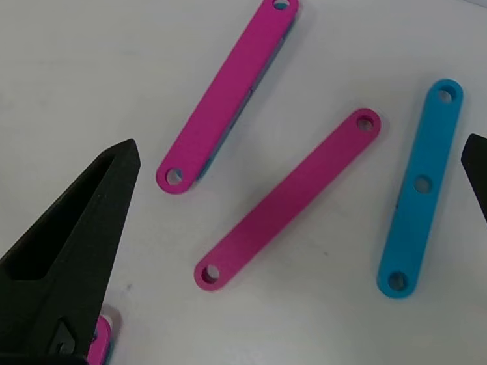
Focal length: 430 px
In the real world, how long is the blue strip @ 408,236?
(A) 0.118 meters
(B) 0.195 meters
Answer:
(A) 0.118 meters
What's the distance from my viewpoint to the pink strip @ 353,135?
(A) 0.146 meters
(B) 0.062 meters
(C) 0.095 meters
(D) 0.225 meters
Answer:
(D) 0.225 meters
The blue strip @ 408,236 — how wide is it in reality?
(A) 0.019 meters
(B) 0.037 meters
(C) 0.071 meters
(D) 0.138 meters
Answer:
(A) 0.019 meters
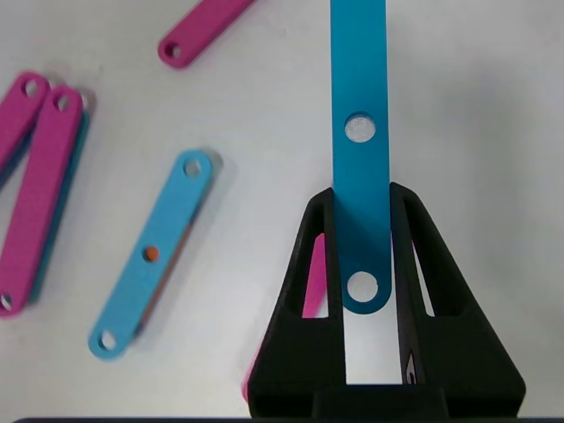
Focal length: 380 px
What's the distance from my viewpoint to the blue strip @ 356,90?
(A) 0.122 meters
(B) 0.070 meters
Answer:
(A) 0.122 meters
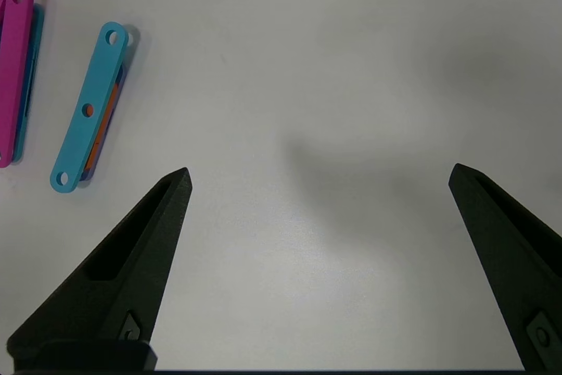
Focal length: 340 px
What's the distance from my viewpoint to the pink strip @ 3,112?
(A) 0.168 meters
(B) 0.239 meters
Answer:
(B) 0.239 meters
